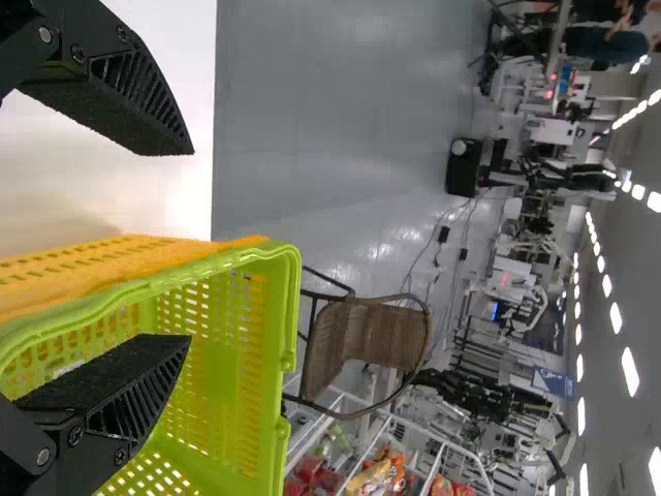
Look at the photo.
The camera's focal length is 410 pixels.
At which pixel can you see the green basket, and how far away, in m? (212,381), 0.46 m
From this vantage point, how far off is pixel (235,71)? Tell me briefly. 1.48 m from the camera.
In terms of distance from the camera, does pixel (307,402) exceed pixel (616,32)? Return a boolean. False
